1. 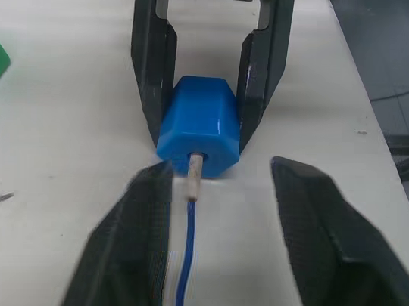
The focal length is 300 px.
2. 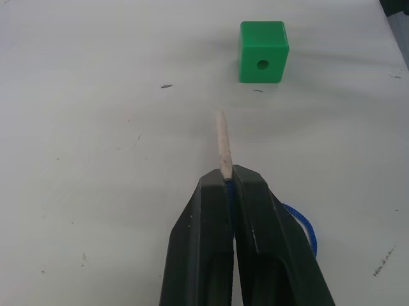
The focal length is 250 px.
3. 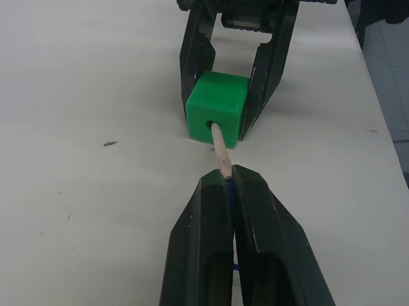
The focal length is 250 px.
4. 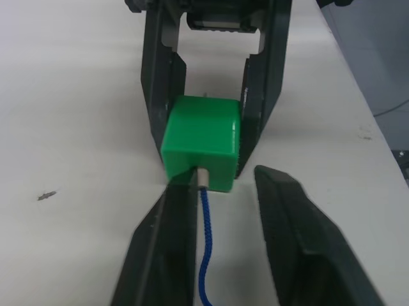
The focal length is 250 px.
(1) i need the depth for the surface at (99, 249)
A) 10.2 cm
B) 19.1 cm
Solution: A)
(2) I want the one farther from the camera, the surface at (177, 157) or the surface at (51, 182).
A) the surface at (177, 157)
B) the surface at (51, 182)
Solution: B)
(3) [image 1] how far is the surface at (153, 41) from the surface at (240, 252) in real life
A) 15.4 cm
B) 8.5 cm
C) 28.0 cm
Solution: B)
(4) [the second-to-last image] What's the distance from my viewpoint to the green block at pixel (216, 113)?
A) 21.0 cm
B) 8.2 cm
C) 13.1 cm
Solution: C)
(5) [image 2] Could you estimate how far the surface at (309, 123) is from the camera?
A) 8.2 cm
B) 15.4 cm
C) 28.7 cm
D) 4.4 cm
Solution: B)
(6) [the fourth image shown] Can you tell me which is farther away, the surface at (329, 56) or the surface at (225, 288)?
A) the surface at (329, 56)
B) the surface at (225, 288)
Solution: A)
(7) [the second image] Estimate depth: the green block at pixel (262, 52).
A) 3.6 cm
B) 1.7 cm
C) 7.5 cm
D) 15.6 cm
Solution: D)
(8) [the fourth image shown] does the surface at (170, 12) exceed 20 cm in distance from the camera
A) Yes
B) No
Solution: B)
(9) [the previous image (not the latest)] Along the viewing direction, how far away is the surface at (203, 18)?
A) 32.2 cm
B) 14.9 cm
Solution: B)
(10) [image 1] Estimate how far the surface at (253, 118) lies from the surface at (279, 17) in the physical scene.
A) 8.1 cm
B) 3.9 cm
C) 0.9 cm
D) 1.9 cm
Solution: B)
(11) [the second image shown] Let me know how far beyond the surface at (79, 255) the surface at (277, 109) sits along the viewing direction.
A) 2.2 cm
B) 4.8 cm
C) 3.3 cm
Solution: B)
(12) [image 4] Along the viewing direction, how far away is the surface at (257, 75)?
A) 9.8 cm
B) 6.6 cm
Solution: A)
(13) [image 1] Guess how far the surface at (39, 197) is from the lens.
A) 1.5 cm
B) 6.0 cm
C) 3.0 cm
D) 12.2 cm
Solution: D)
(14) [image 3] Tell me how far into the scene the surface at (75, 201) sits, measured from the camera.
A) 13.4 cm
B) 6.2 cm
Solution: A)
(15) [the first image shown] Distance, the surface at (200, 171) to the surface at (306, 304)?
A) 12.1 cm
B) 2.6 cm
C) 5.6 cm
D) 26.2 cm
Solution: C)
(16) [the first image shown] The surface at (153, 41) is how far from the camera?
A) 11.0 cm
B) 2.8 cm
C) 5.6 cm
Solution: A)
